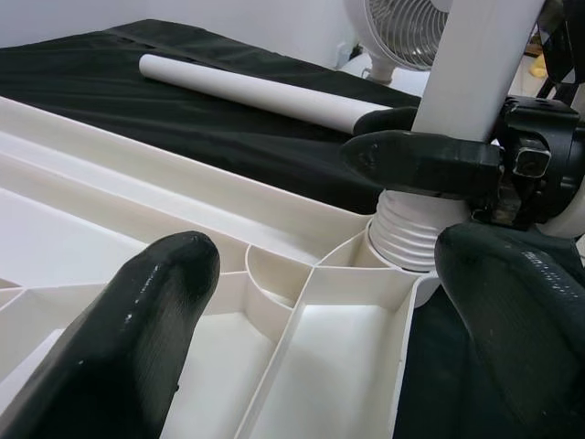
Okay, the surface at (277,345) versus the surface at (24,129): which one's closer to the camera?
surface at (277,345)

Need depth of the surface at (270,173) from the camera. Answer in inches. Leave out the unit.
12.2

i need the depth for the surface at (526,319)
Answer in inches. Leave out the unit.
2.6

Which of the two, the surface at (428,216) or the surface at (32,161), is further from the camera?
surface at (32,161)

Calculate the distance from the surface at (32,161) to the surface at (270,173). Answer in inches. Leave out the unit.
7.1

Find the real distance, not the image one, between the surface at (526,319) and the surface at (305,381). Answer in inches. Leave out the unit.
5.0

